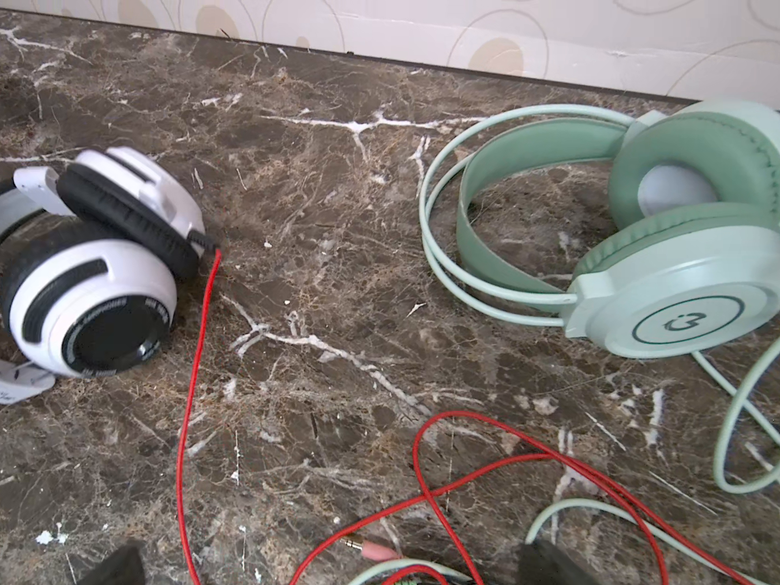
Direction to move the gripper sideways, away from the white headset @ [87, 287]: right.
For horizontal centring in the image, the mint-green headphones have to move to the left.
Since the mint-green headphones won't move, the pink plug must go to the right in the image to meet it.
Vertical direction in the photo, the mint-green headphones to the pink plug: down.
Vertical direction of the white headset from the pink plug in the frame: up
